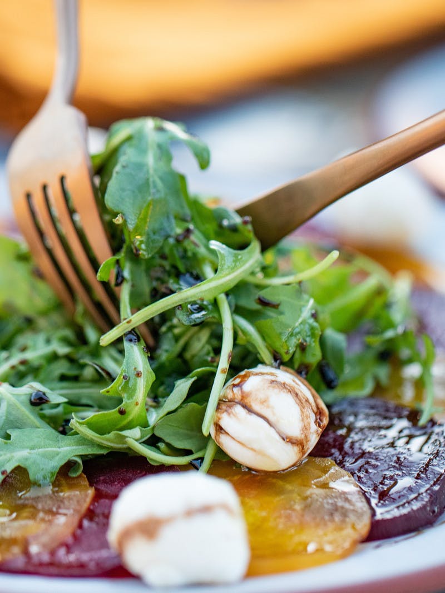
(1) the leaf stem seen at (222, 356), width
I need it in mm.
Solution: 3mm
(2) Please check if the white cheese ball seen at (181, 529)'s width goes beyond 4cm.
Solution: no
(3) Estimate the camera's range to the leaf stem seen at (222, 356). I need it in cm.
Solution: 23.9cm
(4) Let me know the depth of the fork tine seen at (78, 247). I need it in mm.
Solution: 278mm
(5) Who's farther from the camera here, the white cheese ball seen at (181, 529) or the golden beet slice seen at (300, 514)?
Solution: the golden beet slice
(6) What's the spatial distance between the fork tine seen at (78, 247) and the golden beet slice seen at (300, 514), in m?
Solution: 0.108m
